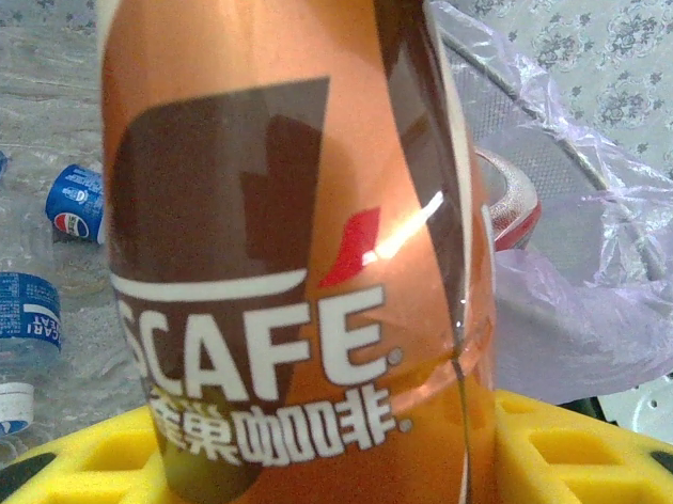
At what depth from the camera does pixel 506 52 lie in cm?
30.3

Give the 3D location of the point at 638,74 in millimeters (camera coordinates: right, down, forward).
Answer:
(377, -222, 514)

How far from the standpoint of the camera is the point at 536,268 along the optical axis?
0.369 ft

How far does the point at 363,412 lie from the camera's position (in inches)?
1.95

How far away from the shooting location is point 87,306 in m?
0.34

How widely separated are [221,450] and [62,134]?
0.48 metres

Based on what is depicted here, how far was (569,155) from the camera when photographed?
0.923 feet

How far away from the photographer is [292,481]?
0.164 feet

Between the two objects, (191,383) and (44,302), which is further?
(44,302)

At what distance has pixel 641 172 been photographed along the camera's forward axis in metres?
0.26

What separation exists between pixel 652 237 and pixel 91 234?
395mm

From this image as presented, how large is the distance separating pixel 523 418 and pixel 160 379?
55 mm

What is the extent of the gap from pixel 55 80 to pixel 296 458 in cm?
56.2

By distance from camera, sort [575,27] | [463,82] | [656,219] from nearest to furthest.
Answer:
[656,219], [463,82], [575,27]

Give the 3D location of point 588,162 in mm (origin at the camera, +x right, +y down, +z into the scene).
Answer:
(165, -58, 270)

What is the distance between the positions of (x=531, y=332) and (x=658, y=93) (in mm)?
566

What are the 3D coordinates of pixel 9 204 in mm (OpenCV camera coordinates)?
(-237, -34, 303)

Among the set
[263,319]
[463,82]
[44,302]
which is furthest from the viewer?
[463,82]

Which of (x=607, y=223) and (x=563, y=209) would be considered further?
(x=563, y=209)

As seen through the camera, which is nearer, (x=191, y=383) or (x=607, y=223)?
(x=191, y=383)

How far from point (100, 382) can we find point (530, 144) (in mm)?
359

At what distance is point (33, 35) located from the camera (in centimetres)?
49.3

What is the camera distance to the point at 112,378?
31.3cm
